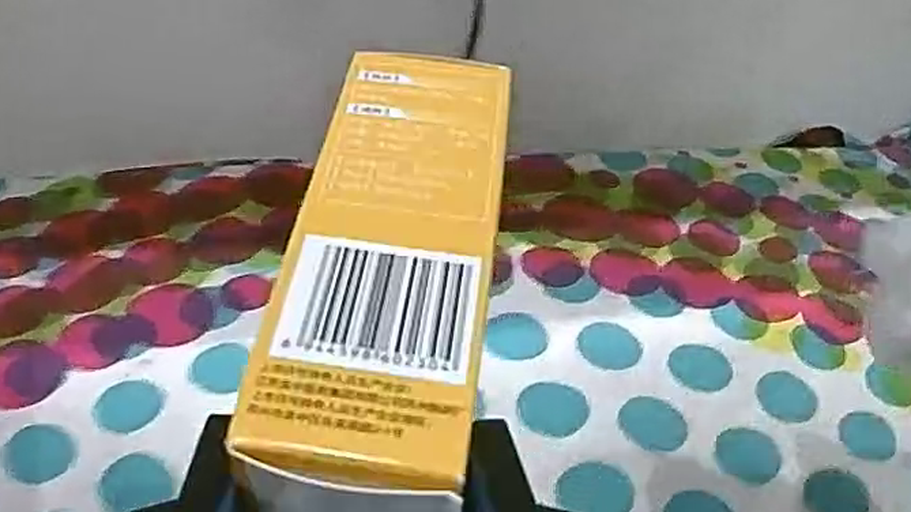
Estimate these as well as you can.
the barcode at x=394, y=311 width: 0.026 m.
